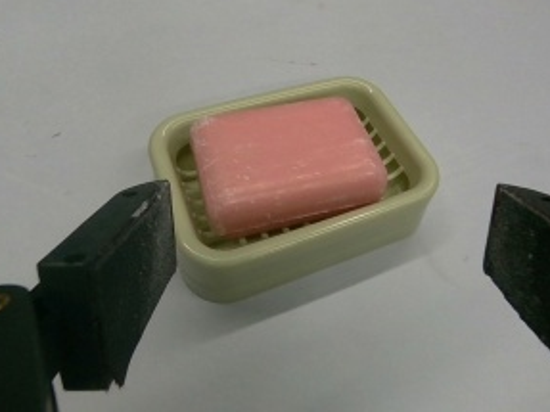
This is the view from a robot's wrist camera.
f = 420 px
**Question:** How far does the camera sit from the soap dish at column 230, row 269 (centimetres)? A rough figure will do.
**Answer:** 16 centimetres from the camera.

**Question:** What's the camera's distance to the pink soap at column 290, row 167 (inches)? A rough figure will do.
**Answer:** About 7 inches from the camera.

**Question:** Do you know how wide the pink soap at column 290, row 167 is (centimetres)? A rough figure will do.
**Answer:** Roughly 5 centimetres.

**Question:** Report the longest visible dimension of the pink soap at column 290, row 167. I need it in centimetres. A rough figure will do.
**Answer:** Roughly 7 centimetres at its longest.

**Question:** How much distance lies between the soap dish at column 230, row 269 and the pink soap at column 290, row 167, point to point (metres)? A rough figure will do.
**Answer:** Looks like 0.05 metres.

